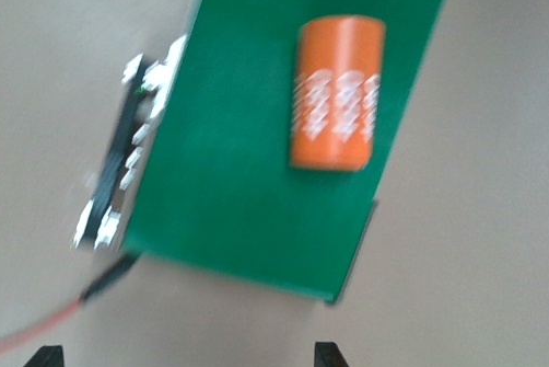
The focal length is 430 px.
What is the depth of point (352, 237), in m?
0.281
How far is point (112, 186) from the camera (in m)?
0.264
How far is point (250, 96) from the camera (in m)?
0.259
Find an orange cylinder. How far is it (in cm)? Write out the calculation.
Position in the image: (340, 48)
Edge pixels: (330, 169), (343, 15)
Size in the image = √((343 − 330)² + (169 − 15)²) = 155 px
Actual size ≈ 8.7 cm
Depth = focal length × actual size ÷ size in the image = 430 × 8.7 ÷ 155 = 24.1 cm
